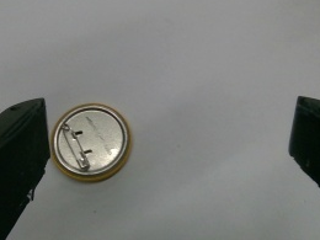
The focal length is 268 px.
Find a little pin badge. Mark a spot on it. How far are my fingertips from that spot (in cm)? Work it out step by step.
Where the fingertips would meet: pixel (164, 110), depth ≈ 11.4 cm
Little pin badge: pixel (91, 141), depth ≈ 14.7 cm
Ahead = object depth - fingertip depth = 14.7 - 11.4 = 3.3 cm
Right of the fingertips ≈ -3.7 cm
Down from the fingertips ≈ 2.0 cm
Straight-line distance = √(ahead² + right² + down²) = √(3.3² + (-3.7)² + 2.0²) = 5.3 cm
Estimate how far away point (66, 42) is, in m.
0.183
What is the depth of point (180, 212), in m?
0.137
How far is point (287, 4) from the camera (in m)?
0.219
